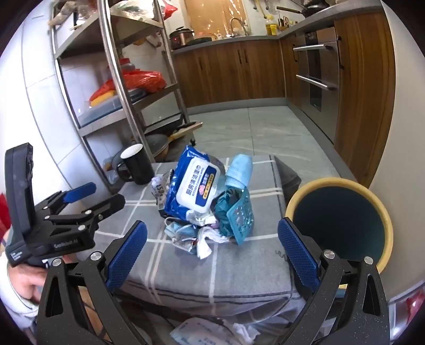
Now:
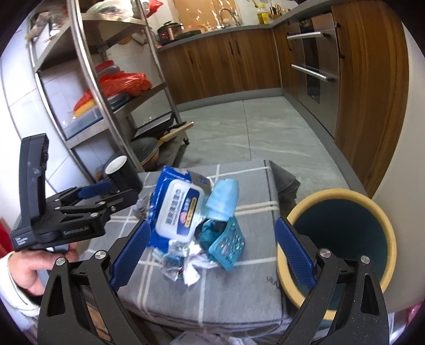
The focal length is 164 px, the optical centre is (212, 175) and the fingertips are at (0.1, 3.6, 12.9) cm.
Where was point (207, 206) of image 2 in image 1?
[226, 175]
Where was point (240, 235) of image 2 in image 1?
[251, 210]
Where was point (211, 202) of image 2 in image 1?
[230, 171]
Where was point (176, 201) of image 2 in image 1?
[196, 175]
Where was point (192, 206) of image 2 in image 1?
[209, 180]
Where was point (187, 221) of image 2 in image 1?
[205, 193]
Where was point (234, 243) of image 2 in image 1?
[246, 216]
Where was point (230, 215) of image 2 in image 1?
[245, 185]
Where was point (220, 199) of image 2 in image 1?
[238, 169]
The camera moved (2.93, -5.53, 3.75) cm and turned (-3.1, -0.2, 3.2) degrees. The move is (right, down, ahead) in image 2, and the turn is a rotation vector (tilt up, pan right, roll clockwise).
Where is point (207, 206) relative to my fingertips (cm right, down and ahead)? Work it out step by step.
Match in image 1: (226, 175)
Lens distortion: small
Without the rotation = (226, 175) rotated by (3.1, 0.2, -3.2) degrees = (226, 165)
Shift in y = 165 - 206 = -41 px
Pixels from centre = 165 - 175 = -10 px
Depth = (focal length * move down - pixels from centre * move ahead) / shift = (164 * (-5.53) - (-10) * 3.75) / (-41) = (-906.92 - (-37.5)) / (-41) = -869.42 / (-41) = 21.2 cm
Right of the camera: about -0.8 cm
Down from the camera: about 4.0 cm
Offset = (right, down, depth) - fingertips = (-0.8, 4.0, 21.2) - (0.1, 3.6, 12.9) = (-0.9, 0.4, 8.3) cm
Would closing now pinch that exact spot? no
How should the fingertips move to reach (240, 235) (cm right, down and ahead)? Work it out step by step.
Match in image 1: (251, 210)
Lens distortion: too large to triangulate
Depth by eye: about 26.2 cm
Right of the camera: about 4.7 cm
Down from the camera: about 10.1 cm
Offset = (right, down, depth) - fingertips = (4.7, 10.1, 26.2) - (0.1, 3.6, 12.9) = (4.6, 6.5, 13.3) cm
Would closing now pinch that exact spot? no
